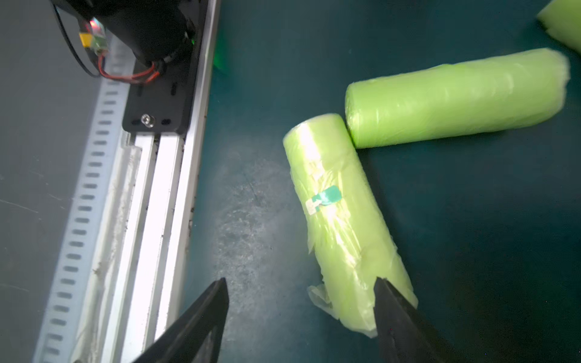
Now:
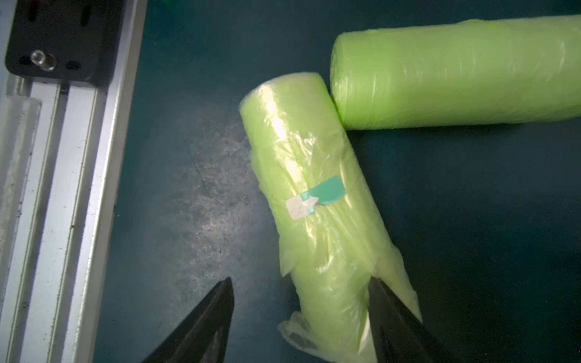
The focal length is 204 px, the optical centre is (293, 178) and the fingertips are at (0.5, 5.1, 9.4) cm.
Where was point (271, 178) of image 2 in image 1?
[303, 188]
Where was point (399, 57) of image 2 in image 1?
[393, 96]
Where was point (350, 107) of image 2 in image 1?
[362, 133]
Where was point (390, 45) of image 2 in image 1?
[386, 88]
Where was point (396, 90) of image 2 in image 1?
[393, 118]
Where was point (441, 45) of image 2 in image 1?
[420, 87]
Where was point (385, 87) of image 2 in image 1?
[385, 117]
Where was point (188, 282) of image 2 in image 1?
[248, 273]
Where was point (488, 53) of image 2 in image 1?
[456, 86]
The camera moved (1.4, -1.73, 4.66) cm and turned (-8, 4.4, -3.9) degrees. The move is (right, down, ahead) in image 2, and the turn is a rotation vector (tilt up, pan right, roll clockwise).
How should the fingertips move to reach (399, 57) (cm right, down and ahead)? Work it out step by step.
In image 1: (393, 96)
Lens distortion: small
Without the rotation = (393, 96) rotated by (8, -4.4, 3.9) degrees = (386, 71)
Disparity in y = 71 - 57 = 14 px
Pixels from centre = 71 - 178 = -107 px
Depth = (focal length · move down - pixels from centre · move ahead) / disparity = (204 · (-1.73) - (-107) · 4.66) / 14 = (-352.92 - (-498.62)) / 14 = 145.7 / 14 = 10.4 cm
Right of the camera ≈ 5.4 cm
Down from the camera ≈ -5.8 cm
From the fingertips = (right, down, depth) - fingertips = (5.4, -5.8, 10.4) - (0.5, 5.1, 9.4) = (4.9, -10.9, 1.0) cm
Between the fingers? no
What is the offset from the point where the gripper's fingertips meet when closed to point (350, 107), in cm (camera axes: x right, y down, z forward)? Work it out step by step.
In image 1: (362, 133)
Lens distortion: small
Without the rotation = (362, 133) rotated by (8, -4.4, 3.9) degrees = (351, 108)
Disparity in x = 351 - 350 = 1 px, too small to triangulate
Depth ≈ 11.3 cm
Right of the camera ≈ 3.2 cm
Down from the camera ≈ -3.7 cm
From the fingertips = (right, down, depth) - fingertips = (3.2, -3.7, 11.3) - (0.5, 5.1, 9.4) = (2.7, -8.8, 1.9) cm
Between the fingers? no
